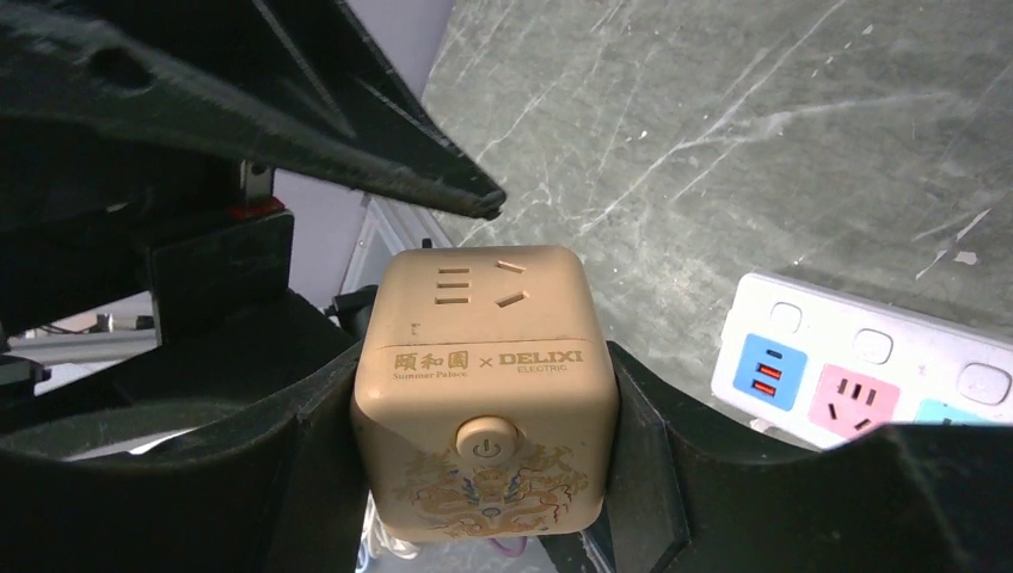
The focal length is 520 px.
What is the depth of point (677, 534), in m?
0.077
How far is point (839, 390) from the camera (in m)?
0.258
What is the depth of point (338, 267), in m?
0.765
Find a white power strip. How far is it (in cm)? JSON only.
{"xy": [839, 363], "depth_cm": 25.8}
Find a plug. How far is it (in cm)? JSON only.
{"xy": [486, 394], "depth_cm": 10.3}
